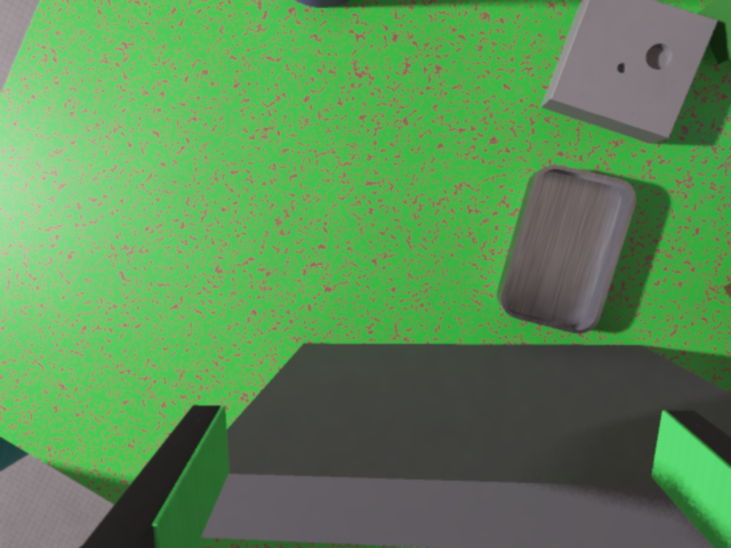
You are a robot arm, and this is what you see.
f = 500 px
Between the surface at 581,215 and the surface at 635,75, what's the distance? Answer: approx. 3.0 inches
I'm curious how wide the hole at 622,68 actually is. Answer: approx. 0.2 inches
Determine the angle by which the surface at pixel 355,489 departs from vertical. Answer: approx. 90°
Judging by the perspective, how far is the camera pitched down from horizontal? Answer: approx. 82°
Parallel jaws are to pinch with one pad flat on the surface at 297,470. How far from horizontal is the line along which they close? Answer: approx. 2°
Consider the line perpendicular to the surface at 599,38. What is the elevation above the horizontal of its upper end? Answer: approx. 90°
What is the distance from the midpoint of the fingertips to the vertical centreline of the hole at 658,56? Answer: approx. 7.1 inches
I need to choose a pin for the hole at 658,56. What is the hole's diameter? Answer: approx. 0.5 inches
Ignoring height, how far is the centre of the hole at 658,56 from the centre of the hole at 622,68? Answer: approx. 0.7 inches
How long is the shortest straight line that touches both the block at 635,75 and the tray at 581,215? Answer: approx. 1.0 inches
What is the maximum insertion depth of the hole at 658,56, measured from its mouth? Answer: approx. 0.2 inches
